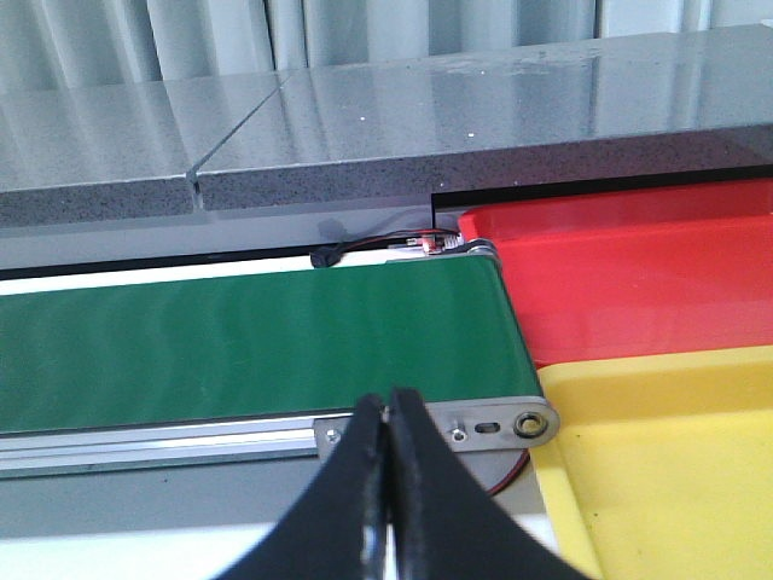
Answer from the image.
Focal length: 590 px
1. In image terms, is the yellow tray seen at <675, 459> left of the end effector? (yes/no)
no
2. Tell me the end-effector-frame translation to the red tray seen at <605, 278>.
right 18.2 centimeters, then down 10.8 centimeters, then forward 37.5 centimeters
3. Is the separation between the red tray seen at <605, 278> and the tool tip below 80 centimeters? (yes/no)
yes
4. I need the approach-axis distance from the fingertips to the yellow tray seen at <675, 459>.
around 17.2 centimeters
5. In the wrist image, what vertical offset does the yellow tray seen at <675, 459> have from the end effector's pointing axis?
down 13.6 centimeters
